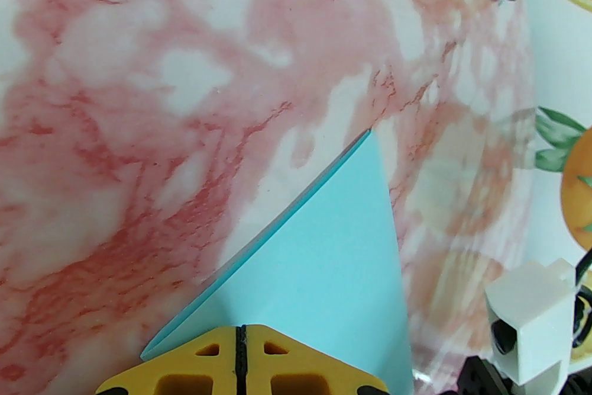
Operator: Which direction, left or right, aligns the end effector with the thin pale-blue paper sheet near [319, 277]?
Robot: Right, judging by the image.
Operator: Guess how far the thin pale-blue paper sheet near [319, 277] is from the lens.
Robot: About 11.7 centimetres from the camera.
